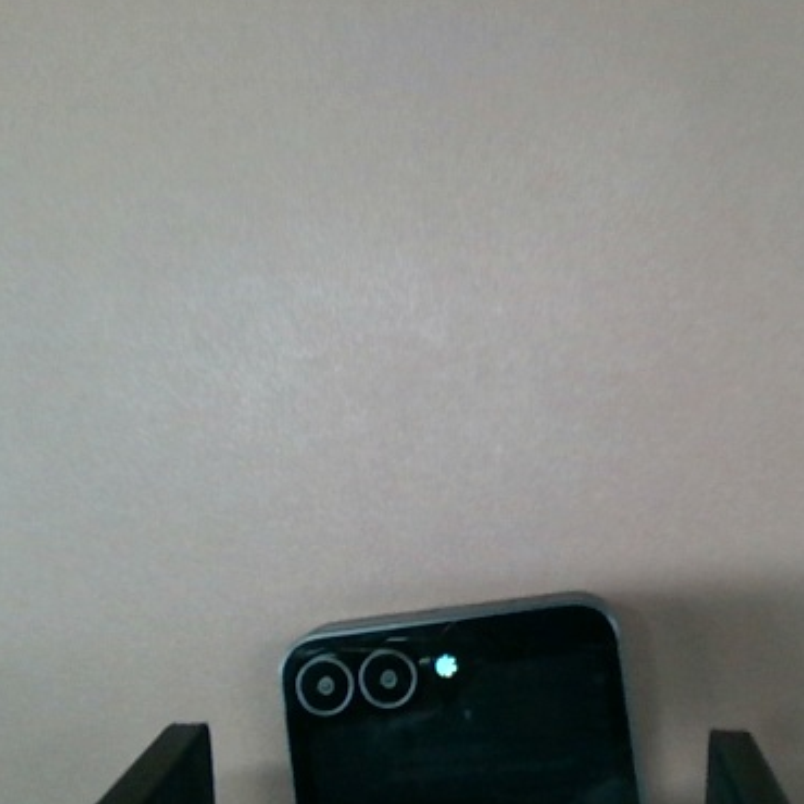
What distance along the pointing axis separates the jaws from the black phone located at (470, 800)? 1.2 cm
